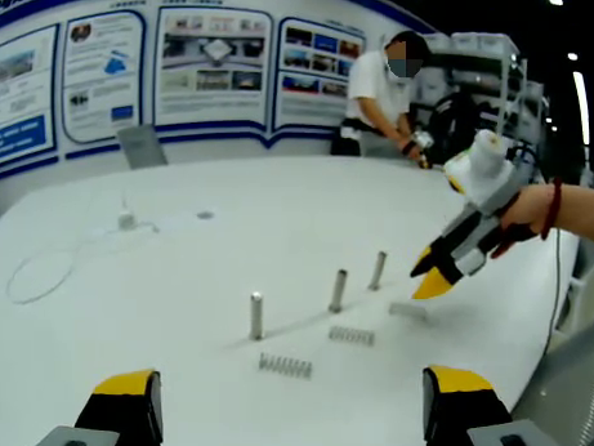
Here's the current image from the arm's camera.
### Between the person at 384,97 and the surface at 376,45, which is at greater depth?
the surface at 376,45

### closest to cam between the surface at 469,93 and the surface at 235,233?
the surface at 235,233

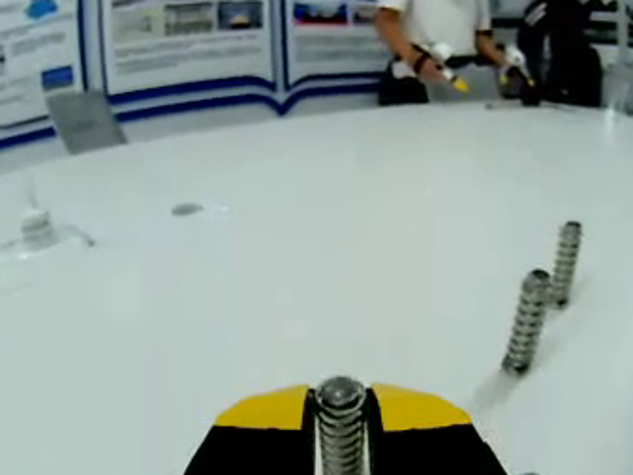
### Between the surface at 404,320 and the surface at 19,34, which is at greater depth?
the surface at 19,34

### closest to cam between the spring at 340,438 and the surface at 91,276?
the spring at 340,438

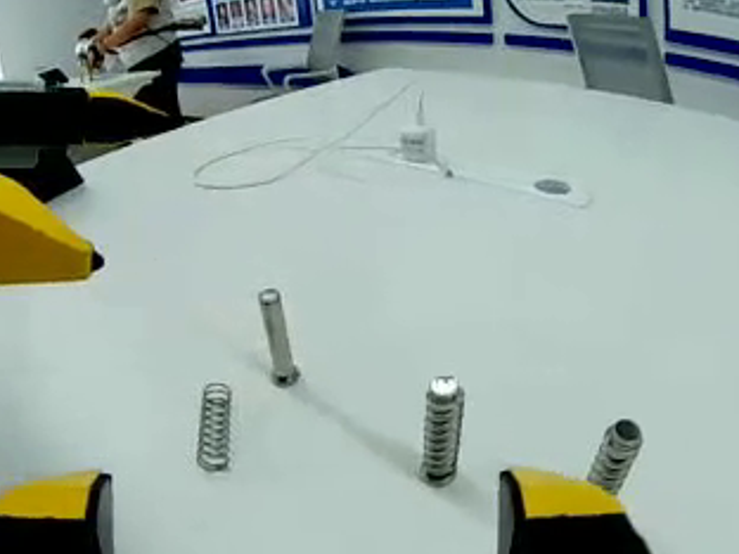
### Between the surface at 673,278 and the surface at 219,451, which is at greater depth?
the surface at 673,278

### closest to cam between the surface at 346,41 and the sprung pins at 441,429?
the sprung pins at 441,429

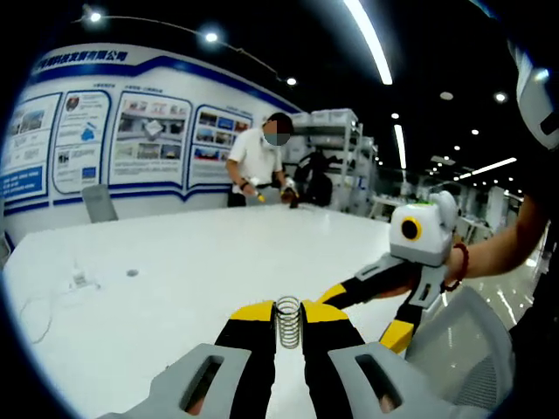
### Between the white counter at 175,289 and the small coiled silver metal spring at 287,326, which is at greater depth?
the white counter

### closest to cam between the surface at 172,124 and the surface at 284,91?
the surface at 172,124

